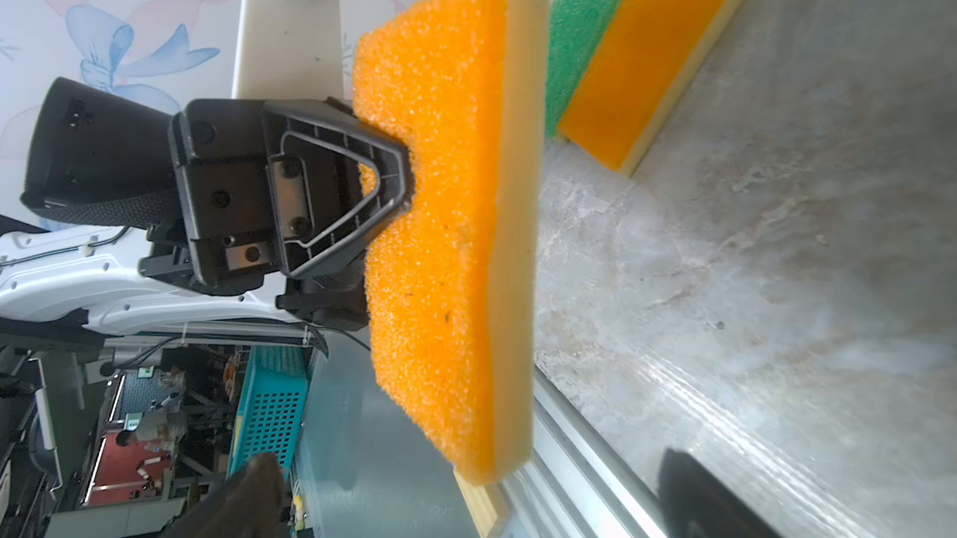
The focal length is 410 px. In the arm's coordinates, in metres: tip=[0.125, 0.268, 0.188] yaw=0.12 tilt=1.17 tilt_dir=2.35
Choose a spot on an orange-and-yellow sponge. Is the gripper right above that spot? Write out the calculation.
Orange-and-yellow sponge: pixel (679, 3)
Going straight down, the gripper lands at: (464, 476)
Offset right in the picture ≈ 0.010 m
Offset up in the picture ≈ 0.220 m
Picture right, in the arm's axes = (cos(yaw), sin(yaw)) = (cos(0.12), sin(0.12)) = (0.993, 0.120)
Picture up, in the arm's axes = (-sin(yaw), cos(yaw)) = (-0.120, 0.993)
Move = offset right × picture right + offset up × picture up = 0.010 × (0.993, 0.120) + 0.220 × (-0.120, 0.993) = (-0.016, 0.220) m
New position = tip + move = (0.125, 0.268) + (-0.016, 0.220) = (0.109, 0.488) m
Distance to move = √((-0.016)² + 0.220²) = 0.221 m
Lined up (within 0.02 m)? 0.221 ≥ 0.02, so no
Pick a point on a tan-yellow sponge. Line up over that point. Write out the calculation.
Tan-yellow sponge: pixel (449, 72)
Going straight down, the gripper lands at: (464, 476)
Offset right in the picture ≈ 0.018 m (measured in the arm's xy plane; from this camera angle, the point appears left of the landing spot)
Offset up in the picture ≈ 0.086 m
Picture right, in the arm's axes = (cos(yaw), sin(yaw)) = (cos(0.12), sin(0.12)) = (0.993, 0.120)
Picture up, in the arm's axes = (-sin(yaw), cos(yaw)) = (-0.120, 0.993)
Move = offset right × picture right + offset up × picture up = 0.018 × (0.993, 0.120) + 0.086 × (-0.120, 0.993) = (0.008, 0.088) m
New position = tip + move = (0.125, 0.268) + (0.008, 0.088) = (0.133, 0.356) m
Distance to move = √(0.008² + 0.088²) = 0.088 m
Already lined up (within 0.02 m)? 0.088 ≥ 0.02, so no
